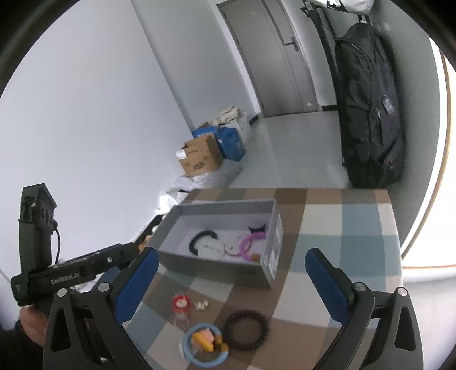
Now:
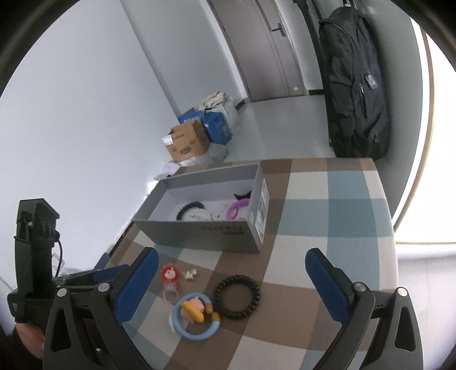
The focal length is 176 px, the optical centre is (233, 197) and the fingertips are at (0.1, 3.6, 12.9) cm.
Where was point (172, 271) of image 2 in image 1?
[184, 301]
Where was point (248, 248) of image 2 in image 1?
[260, 284]
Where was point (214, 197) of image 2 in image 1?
[227, 227]
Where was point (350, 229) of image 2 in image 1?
[360, 267]
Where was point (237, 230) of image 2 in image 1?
[251, 271]
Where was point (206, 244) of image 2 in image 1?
[218, 276]
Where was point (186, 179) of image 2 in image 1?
[200, 208]
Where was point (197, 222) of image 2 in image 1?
[212, 260]
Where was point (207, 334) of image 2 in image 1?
[215, 362]
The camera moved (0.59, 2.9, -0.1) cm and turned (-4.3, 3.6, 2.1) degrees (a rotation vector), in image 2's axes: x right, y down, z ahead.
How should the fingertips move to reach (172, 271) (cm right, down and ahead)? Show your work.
Match in image 1: (184, 301)
Lens distortion: too large to triangulate
Depth ≈ 20.8 cm
Right of the camera ≈ -7.9 cm
Down from the camera ≈ 9.8 cm
From the fingertips = (right, down, depth) - fingertips = (-7.9, 9.8, 20.8) - (0.1, 3.6, 12.9) = (-8.0, 6.2, 7.9) cm
Would closing now pinch that exact spot? no
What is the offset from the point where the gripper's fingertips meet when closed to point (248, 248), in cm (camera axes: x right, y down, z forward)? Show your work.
Match in image 1: (260, 284)
Lens distortion: too large to triangulate
Depth ≈ 19.8 cm
Right of the camera ≈ 1.8 cm
Down from the camera ≈ 5.9 cm
From the fingertips = (right, down, depth) - fingertips = (1.8, 5.9, 19.8) - (0.1, 3.6, 12.9) = (1.7, 2.3, 6.9) cm
Would closing now pinch that exact spot? no
